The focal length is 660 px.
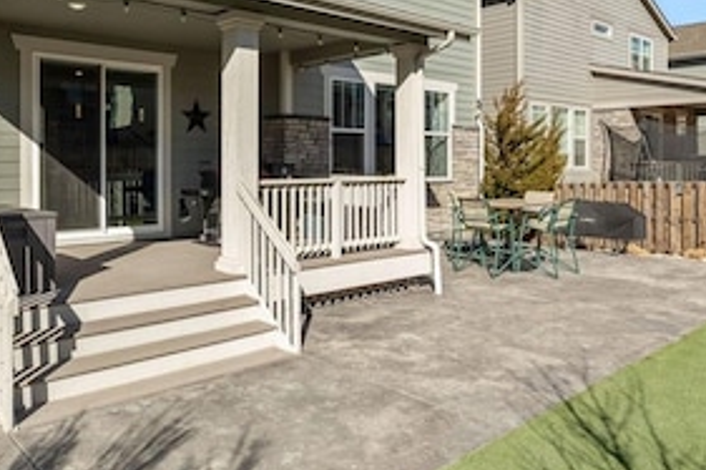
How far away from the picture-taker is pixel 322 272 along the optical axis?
24.3 feet

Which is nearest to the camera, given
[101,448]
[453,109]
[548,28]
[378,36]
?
[101,448]

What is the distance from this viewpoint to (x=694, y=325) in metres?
7.43

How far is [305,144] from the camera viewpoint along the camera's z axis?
31.9 feet

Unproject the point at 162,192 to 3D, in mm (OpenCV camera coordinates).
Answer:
(-2628, -605, 8848)

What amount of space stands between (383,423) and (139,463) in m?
1.58

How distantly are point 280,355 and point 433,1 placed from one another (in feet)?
27.3

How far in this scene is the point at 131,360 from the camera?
5107 millimetres

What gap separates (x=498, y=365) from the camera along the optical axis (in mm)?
5887

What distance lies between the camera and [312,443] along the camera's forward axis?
14.0ft

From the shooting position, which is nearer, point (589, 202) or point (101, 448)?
point (101, 448)

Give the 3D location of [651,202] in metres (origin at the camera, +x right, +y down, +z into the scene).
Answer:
(5.66, -0.70, 13.19)

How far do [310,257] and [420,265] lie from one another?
5.44ft

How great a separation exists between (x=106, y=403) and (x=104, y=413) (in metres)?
0.15

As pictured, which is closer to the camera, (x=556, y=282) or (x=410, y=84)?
(x=410, y=84)

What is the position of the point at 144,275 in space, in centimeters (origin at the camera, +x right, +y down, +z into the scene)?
(-200, 36, 625)

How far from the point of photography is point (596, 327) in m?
7.22

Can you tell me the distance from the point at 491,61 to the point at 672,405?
12.2 meters

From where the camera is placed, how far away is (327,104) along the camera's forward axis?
10434 millimetres

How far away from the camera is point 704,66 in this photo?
78.2 feet

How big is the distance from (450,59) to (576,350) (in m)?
7.35

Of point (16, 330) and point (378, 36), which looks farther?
point (378, 36)

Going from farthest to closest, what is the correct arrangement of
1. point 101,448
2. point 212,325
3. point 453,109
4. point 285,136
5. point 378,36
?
point 453,109 → point 285,136 → point 378,36 → point 212,325 → point 101,448
